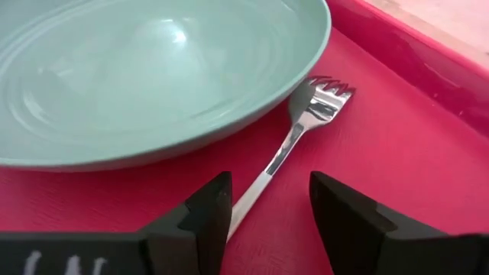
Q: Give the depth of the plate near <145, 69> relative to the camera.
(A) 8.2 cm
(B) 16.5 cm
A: (B) 16.5 cm
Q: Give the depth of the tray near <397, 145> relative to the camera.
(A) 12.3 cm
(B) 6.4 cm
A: (A) 12.3 cm
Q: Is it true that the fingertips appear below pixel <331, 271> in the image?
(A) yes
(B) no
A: (B) no
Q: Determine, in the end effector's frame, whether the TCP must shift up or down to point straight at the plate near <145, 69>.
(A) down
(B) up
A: (B) up
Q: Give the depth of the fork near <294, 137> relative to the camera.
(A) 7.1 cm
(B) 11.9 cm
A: (B) 11.9 cm
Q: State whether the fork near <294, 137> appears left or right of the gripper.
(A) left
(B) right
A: (B) right
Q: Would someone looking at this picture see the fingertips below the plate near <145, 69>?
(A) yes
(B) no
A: (A) yes
